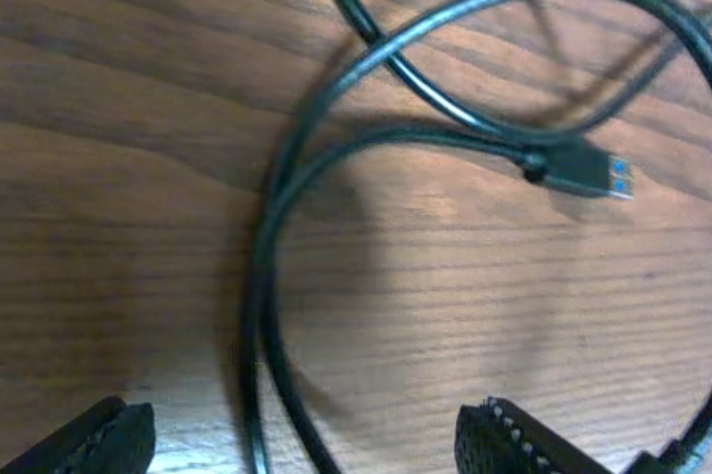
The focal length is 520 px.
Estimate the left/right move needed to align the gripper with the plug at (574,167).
right 0.079m
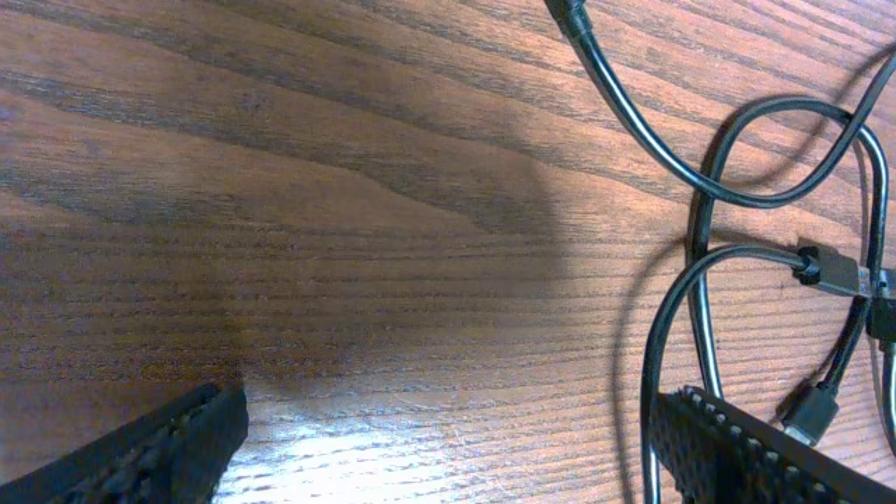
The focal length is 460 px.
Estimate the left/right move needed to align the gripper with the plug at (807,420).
right 0.134m
